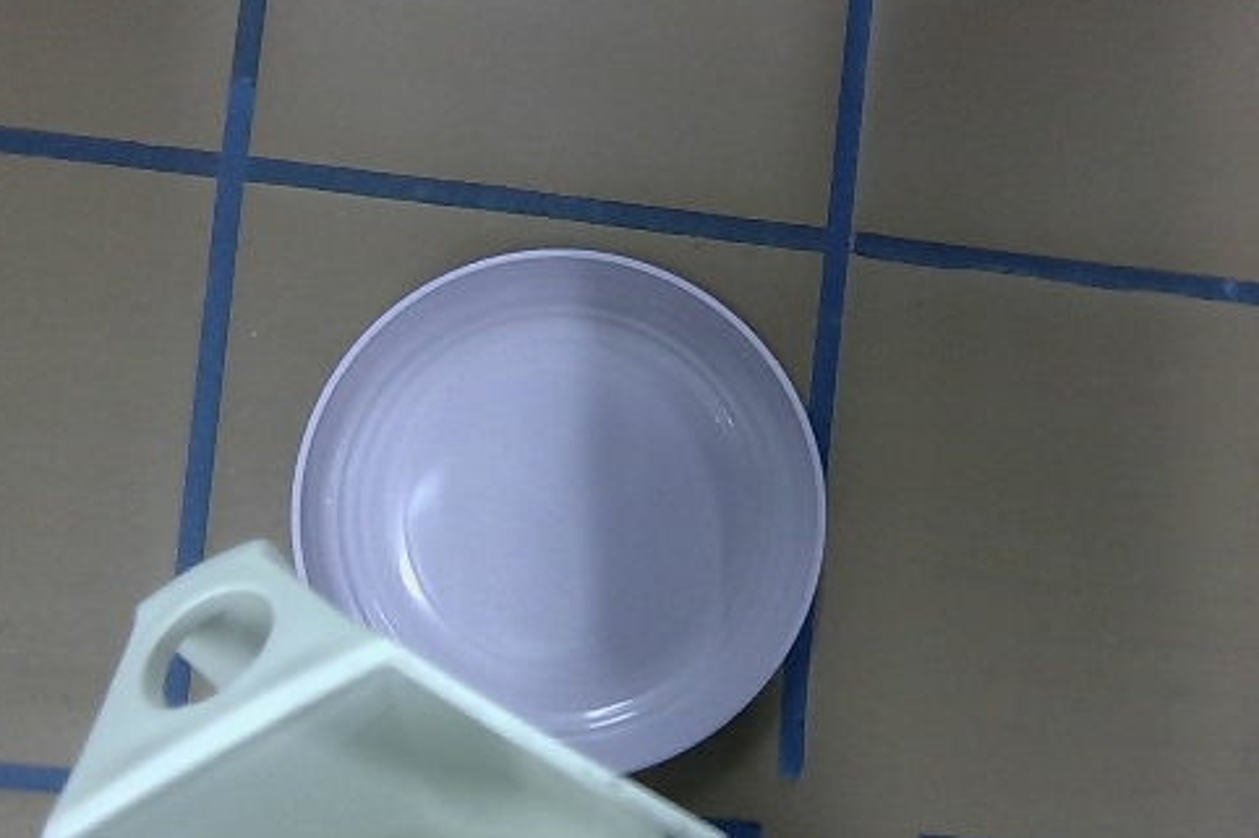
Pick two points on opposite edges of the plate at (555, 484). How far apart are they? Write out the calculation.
True span ≈ 19.7 cm
Opposite edges: (352, 350), (804, 617)
Span in pixels = √((804 - 352)² + (617 - 350)²) = 525 px
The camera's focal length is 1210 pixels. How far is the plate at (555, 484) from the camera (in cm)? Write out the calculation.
Distance = focal length · true span / span in pixels = 1210 · 19.7 / 525 = 45.4 cm
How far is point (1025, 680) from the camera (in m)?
0.492
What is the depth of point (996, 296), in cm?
49.3
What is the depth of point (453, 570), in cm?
46.7
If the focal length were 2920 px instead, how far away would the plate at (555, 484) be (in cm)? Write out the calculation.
Distance = focal length · true span / span in pixels = 2920 · 19.7 / 525 = 109.6 cm
